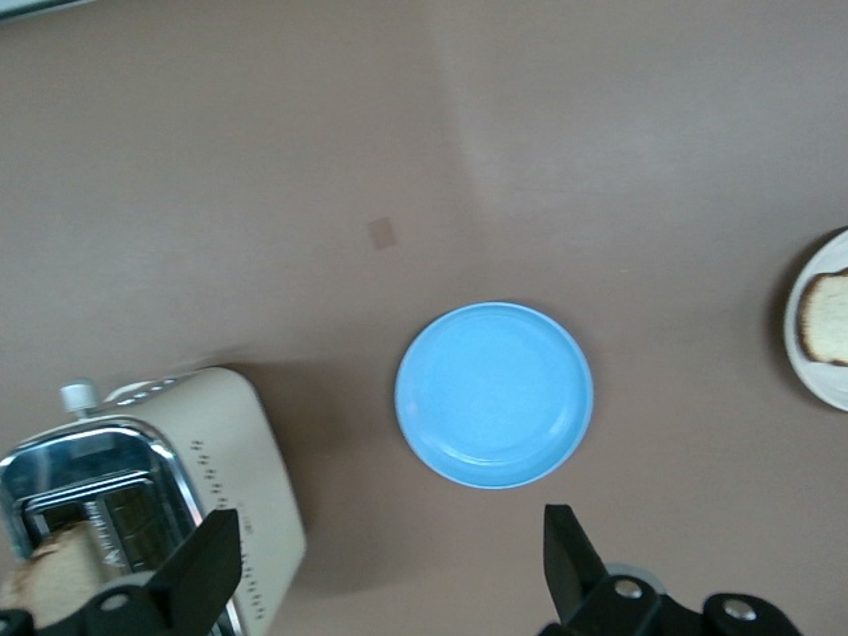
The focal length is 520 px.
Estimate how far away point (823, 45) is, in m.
0.48
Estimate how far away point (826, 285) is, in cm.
49.6
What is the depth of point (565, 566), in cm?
12.4
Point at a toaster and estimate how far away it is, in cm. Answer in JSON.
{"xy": [175, 449], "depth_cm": 38.9}
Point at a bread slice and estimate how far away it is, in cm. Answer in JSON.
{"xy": [823, 308], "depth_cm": 49.9}
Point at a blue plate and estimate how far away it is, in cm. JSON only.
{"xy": [493, 390], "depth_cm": 53.8}
